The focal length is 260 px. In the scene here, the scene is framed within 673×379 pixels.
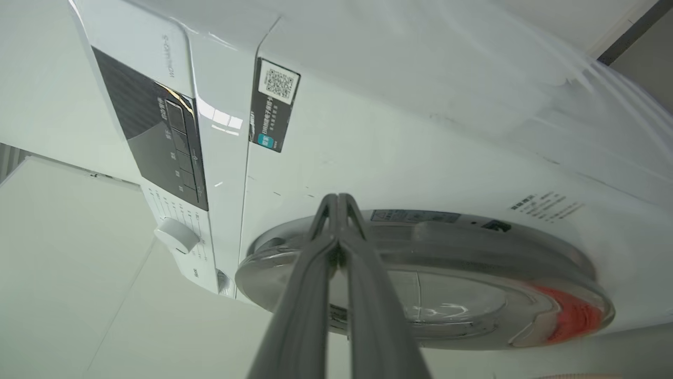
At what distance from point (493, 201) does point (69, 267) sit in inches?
62.24

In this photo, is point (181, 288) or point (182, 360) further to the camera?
point (181, 288)

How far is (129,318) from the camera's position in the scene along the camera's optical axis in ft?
3.365

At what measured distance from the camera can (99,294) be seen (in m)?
1.051

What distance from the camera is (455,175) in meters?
0.195

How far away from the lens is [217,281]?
0.454m

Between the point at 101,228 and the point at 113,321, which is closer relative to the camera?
the point at 113,321

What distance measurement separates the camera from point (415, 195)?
0.711ft

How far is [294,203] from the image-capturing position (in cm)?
25.5

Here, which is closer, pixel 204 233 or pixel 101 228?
pixel 204 233

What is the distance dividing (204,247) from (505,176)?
37.0cm

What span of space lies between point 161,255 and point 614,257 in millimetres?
1475

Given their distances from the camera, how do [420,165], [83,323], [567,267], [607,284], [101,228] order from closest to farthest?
[420,165] → [567,267] → [607,284] → [83,323] → [101,228]

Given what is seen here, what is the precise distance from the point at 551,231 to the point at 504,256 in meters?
0.053

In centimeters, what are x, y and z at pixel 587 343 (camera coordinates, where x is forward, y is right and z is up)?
(47.7, 49.6, -30.6)

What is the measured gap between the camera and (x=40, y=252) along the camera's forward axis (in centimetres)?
109.0

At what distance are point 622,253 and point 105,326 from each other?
1.479 meters

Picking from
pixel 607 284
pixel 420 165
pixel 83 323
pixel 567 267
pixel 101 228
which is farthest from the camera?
pixel 101 228

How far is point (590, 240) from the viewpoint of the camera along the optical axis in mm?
233

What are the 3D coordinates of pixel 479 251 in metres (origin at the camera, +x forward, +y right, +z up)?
(0.222, 0.126, -0.056)

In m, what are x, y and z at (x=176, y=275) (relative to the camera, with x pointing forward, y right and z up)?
(1.150, -0.697, -0.393)

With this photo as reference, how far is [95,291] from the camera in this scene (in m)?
1.056

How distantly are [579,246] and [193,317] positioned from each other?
127.6 cm
